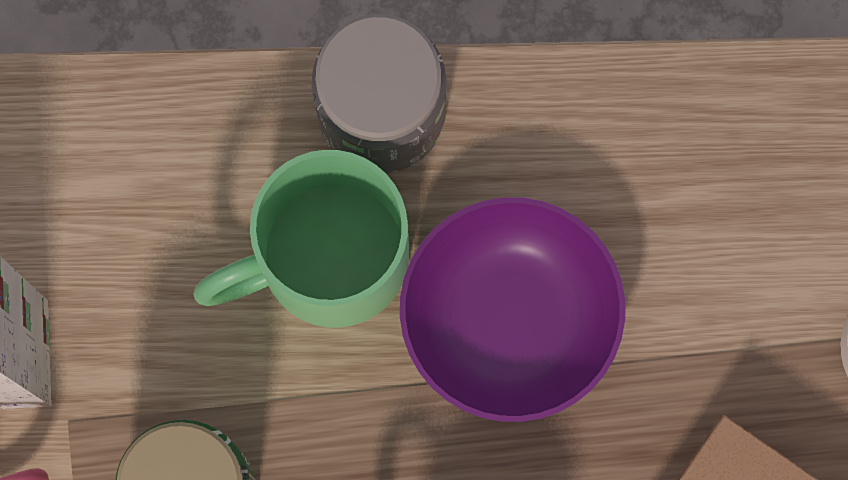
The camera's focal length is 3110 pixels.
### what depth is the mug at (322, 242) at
1.6 m

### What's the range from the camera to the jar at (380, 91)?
1.5 m

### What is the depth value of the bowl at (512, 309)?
1.6 m

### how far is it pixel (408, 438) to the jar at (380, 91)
0.2 m

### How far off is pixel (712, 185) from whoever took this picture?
1.6 m

